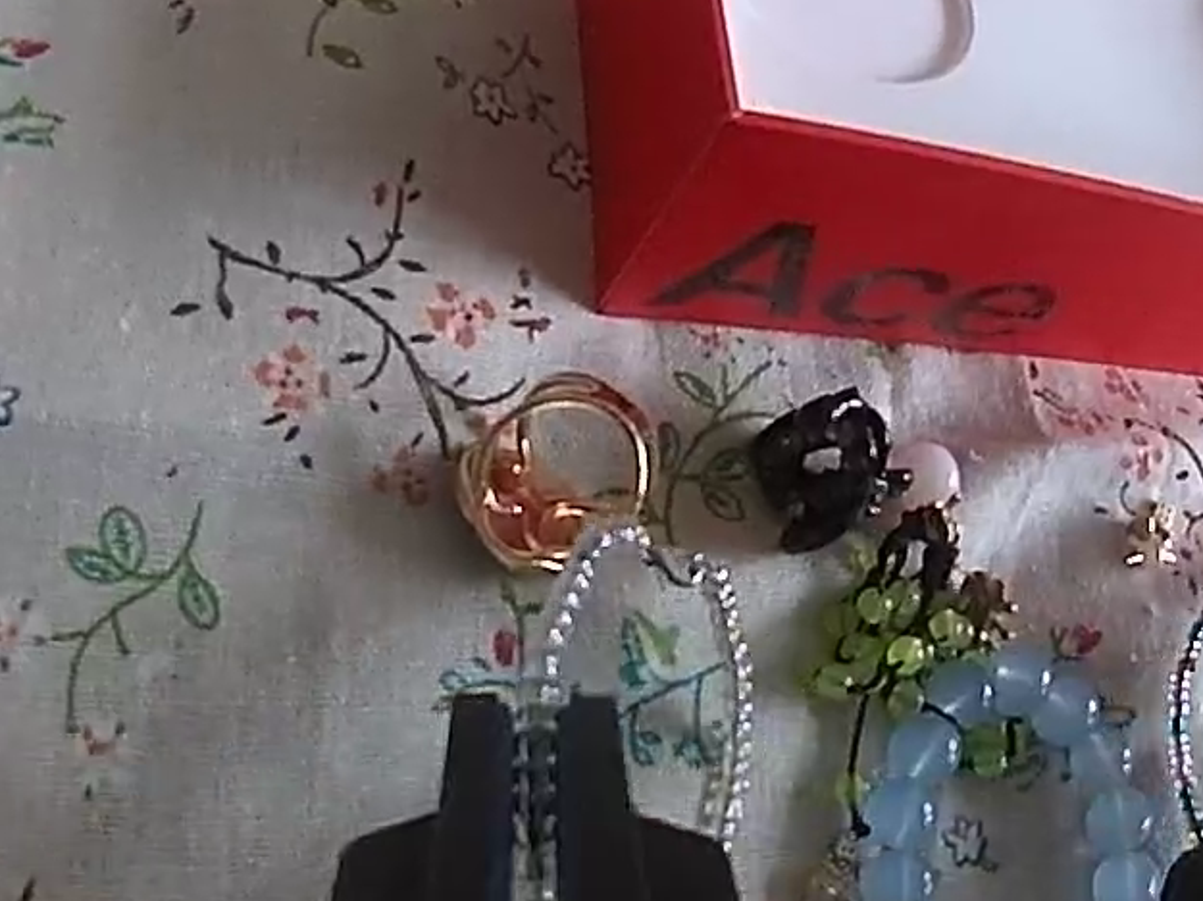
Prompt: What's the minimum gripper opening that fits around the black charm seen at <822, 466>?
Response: 2.1cm

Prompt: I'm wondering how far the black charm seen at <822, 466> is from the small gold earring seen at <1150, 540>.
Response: 7.6cm

